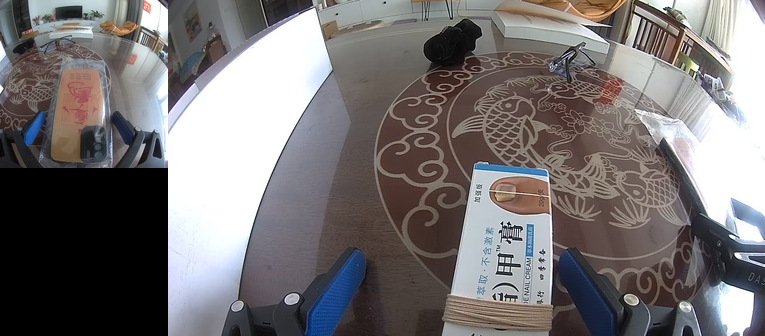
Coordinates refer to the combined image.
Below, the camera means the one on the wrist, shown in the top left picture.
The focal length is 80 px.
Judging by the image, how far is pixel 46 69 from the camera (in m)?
0.172

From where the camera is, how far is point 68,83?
0.116 m

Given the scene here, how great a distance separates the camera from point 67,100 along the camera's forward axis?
0.320ft

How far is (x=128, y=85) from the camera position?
15.7 cm

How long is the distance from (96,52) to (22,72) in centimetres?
22.4

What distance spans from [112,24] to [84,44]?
5.483ft

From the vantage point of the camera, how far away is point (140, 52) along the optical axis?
306mm

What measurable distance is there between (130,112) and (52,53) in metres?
0.252

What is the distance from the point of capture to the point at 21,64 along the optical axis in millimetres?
190

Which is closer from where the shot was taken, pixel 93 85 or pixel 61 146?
pixel 61 146

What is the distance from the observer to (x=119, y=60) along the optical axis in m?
0.219

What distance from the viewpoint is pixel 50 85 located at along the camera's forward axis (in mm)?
142

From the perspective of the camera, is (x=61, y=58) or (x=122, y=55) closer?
(x=61, y=58)

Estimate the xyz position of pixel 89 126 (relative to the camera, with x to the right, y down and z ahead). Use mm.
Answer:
(7, 46, 77)

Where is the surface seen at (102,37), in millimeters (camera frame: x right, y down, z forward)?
(97, -244, 356)

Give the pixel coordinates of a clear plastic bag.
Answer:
(80, 103)

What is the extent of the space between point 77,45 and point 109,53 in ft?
0.374

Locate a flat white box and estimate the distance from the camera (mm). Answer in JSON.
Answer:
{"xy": [72, 33], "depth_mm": 308}
